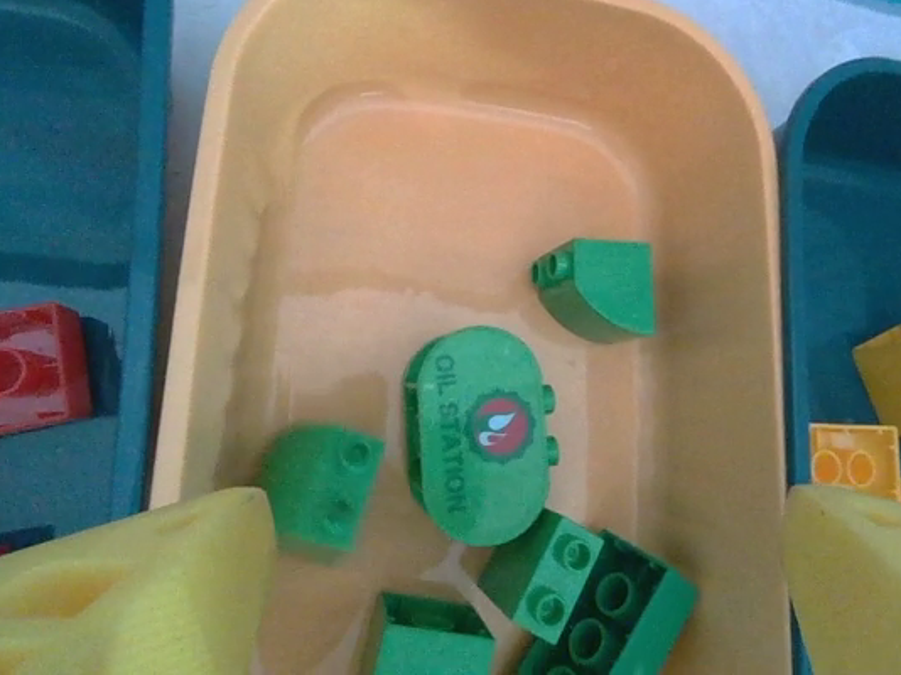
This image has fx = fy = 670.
### Told to pick the object farther left in the photo, which should the robot choose: the red lego located at column 37, row 346 or the green brick located at column 534, row 577?
the red lego

### Which way should the wrist shift in the image, right or left, to go from hovering above the red lego located at column 37, row 346 to hovering above the green brick located at column 534, row 577?
right

### If the items were numbered upward starting from the bottom of the picture, which of the red lego located at column 37, row 346 or the green brick located at column 534, row 577 gets the larger number?
the red lego

